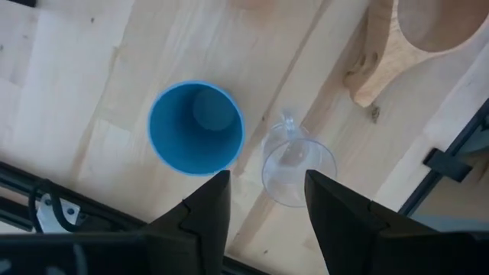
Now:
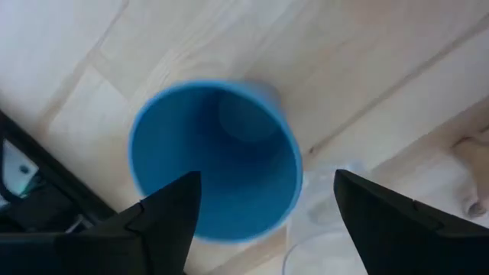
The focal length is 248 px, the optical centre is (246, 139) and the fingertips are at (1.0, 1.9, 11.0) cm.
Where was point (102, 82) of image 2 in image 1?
[109, 126]
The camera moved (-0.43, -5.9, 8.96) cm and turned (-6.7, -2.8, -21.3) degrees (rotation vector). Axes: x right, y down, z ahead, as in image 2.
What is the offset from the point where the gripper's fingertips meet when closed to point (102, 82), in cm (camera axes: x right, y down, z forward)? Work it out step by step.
Same point in image 1: (109, 126)
Lens distortion: small
Corrected for the turn = (109, 126) rotated by (6.7, 2.8, 21.3) degrees = (140, 51)
Parallax in x = 140 − 102 = 38 px
Pixels from centre = 140 − 246 = -106 px
Depth = (focal length × move right − pixels from centre × move ahead) / parallax = (248 × (-0.43) − (-106) × 8.96) / 38 = (-106.64 − (-949.76)) / 38 = 843.12 / 38 = 22.2 cm
Right of the camera = (x − centre x) × depth / focal length = (102 − 246) × 22.2 / 248 = -12.9 cm
Down from the camera = (y − centre y) × depth / focal length = (82 − 139) × 22.2 / 248 = -5.1 cm
From the fingertips = (right, down, depth) − fingertips = (-12.9, -5.1, 22.2) − (1.0, 1.9, 11.0) = (-13.9, -7.0, 11.2) cm
Would closing now pinch that exact spot? no
